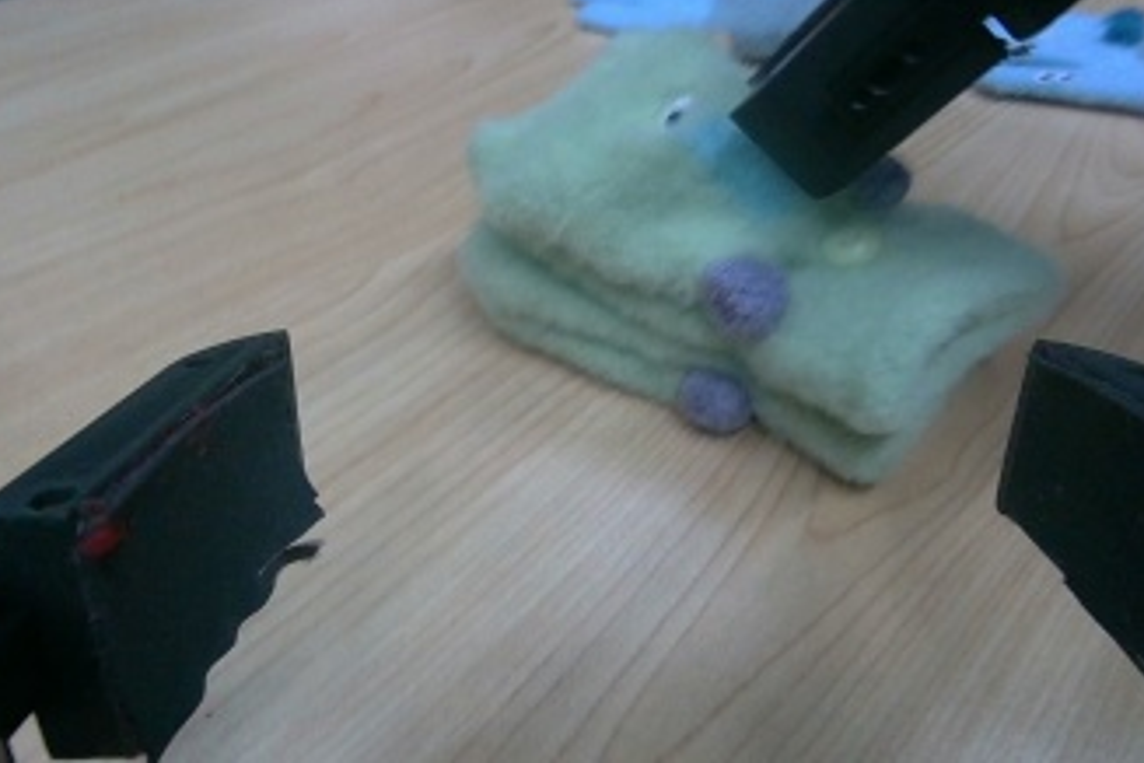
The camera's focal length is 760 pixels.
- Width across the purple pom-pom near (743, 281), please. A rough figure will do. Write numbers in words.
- fifteen millimetres
